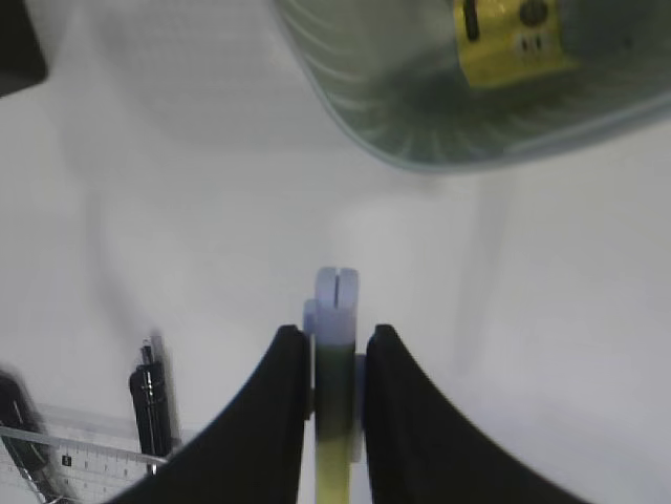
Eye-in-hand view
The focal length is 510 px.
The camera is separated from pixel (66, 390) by 25.6 cm.
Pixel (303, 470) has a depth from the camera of 24.3 cm.
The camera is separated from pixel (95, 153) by 23.7 cm.
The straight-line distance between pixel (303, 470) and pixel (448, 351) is 8.9 cm.
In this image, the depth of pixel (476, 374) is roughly 22.6 cm.
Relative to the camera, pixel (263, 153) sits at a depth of 22.6 cm.
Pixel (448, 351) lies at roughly 22.6 cm from the camera.
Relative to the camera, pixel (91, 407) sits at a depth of 25.5 cm.
